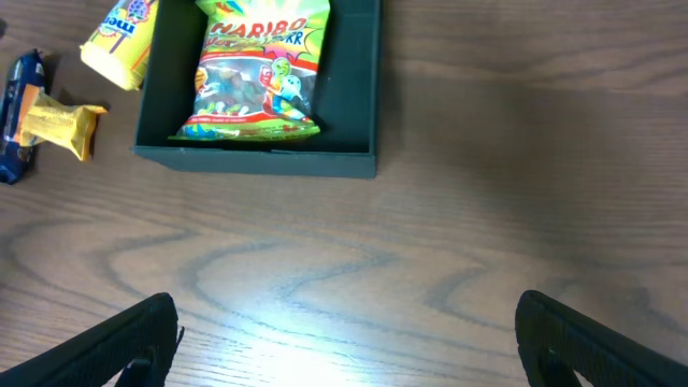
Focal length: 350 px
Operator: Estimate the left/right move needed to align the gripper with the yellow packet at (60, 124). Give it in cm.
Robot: About 28.3 centimeters to the left, I think.
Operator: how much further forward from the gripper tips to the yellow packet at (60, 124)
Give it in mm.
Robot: 269 millimeters.
